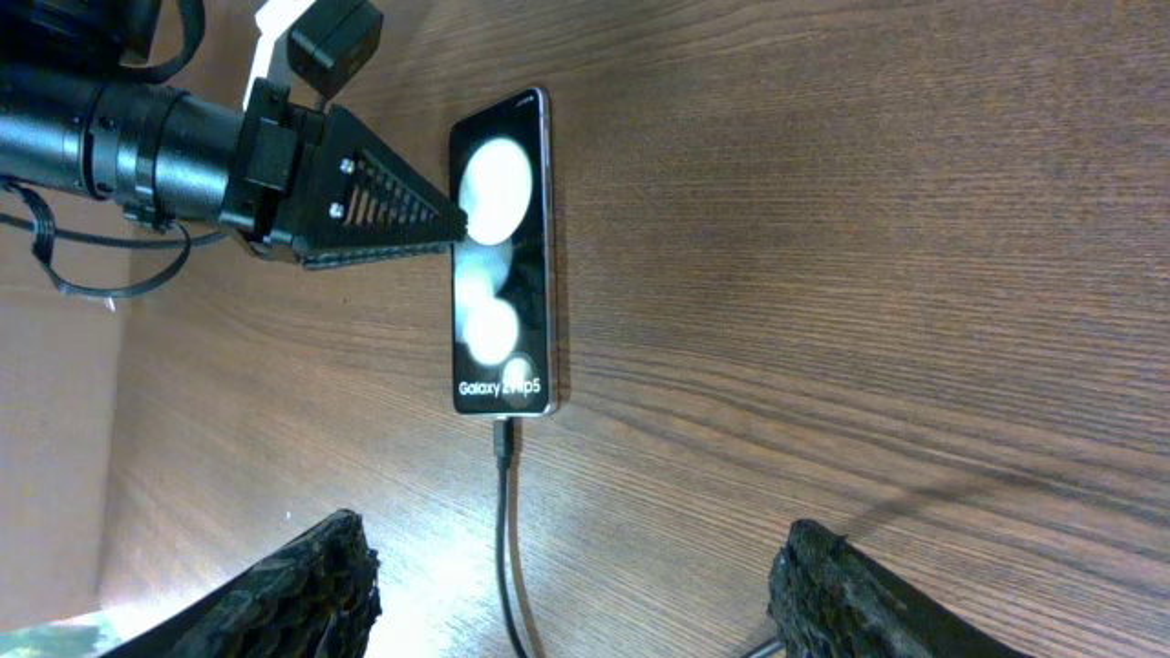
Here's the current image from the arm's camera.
> What's the overall length of the phone?
Options: 278 millimeters | 166 millimeters | 466 millimeters | 99 millimeters
166 millimeters
